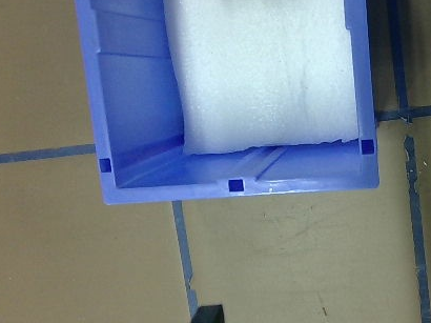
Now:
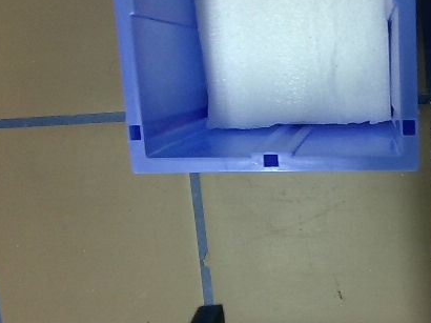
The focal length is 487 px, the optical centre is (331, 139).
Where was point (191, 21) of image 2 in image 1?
[164, 52]
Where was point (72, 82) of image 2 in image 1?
[54, 116]
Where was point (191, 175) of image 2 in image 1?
[172, 201]
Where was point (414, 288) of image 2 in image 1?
[398, 302]
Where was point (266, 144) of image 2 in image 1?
[235, 169]
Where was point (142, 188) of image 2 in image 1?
[127, 216]
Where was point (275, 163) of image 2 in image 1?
[241, 188]
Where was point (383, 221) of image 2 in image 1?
[363, 236]
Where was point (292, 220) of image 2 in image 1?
[274, 240]
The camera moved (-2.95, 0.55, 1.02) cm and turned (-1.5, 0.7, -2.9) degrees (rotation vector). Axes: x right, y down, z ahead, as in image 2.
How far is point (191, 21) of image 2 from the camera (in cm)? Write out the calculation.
Match in image 1: (164, 52)
Lens distortion: small
With the camera's turn undone = (164, 52) rotated by (1.5, -0.7, 2.9) degrees = (161, 30)
Shift in x = 161 - 191 = -30 px
Pixels from centre = 161 - 331 = -170 px
Depth = (focal length · move right - pixels from centre · move ahead) / shift = (487 · (-2.95) - (-170) · 1.02) / (-30) = (-1436.65 - (-173.4)) / (-30) = -1263.25 / (-30) = 42.1 cm
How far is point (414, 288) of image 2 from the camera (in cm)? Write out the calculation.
Match in image 1: (398, 302)
Lens distortion: small
With the camera's turn undone = (398, 302) rotated by (1.5, -0.7, 2.9) degrees = (383, 291)
Shift in x = 383 - 414 = -31 px
Pixels from centre = 383 - 331 = 52 px
Depth = (focal length · move right - pixels from centre · move ahead) / shift = (487 · (-2.95) - 52 · 1.02) / (-31) = (-1436.65 - 53.04) / (-31) = -1489.69 / (-31) = 48.1 cm
